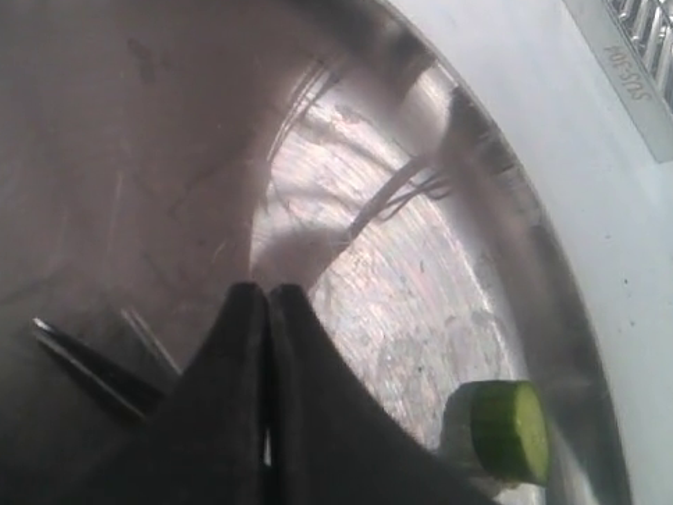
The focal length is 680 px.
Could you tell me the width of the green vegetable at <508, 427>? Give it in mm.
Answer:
Looks like 20 mm.
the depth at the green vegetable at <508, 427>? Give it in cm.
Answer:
17.9 cm, roughly.
